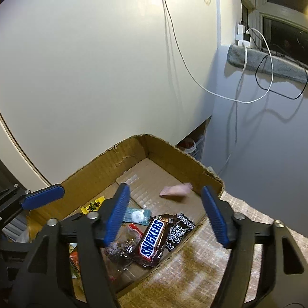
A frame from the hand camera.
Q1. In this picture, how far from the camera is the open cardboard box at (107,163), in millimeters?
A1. approx. 232 mm

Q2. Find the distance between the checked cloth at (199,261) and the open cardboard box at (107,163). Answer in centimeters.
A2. approx. 20.2 cm

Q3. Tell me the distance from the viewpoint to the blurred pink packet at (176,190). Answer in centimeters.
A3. approx. 22.3 cm

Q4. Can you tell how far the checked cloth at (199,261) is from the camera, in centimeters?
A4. approx. 14.7 cm

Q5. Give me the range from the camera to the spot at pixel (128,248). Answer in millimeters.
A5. approx. 150 mm

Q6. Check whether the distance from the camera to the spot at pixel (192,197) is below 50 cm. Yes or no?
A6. yes

